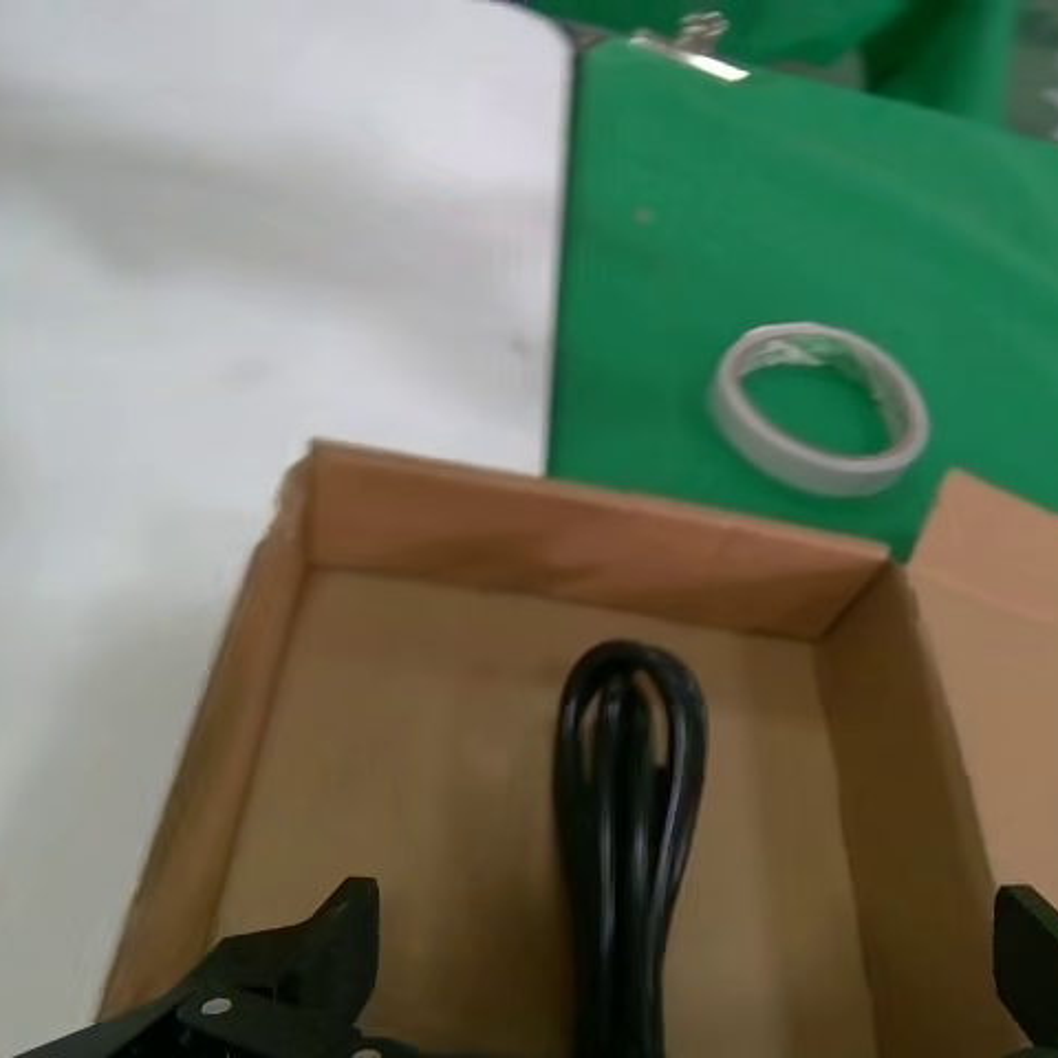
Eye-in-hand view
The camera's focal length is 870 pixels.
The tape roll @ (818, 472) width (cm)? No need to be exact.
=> From the image, the width of the tape roll @ (818, 472) is estimated at 9 cm.
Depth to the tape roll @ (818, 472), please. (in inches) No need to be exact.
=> The camera is separated from the tape roll @ (818, 472) by 14 in.
